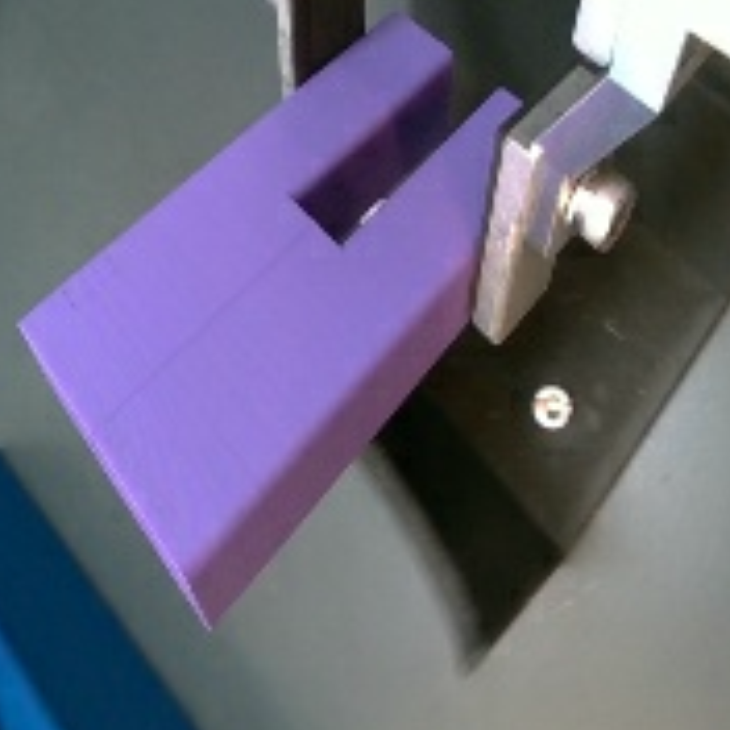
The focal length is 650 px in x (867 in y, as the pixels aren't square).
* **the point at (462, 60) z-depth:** 20.7 centimeters
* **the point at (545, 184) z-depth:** 10.8 centimeters
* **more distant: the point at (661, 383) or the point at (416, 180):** the point at (661, 383)
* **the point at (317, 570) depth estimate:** 24.9 centimeters
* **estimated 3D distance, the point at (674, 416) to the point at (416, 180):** 9.9 centimeters
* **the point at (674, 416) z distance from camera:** 18.5 centimeters
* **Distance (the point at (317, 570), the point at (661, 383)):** 13.3 centimeters
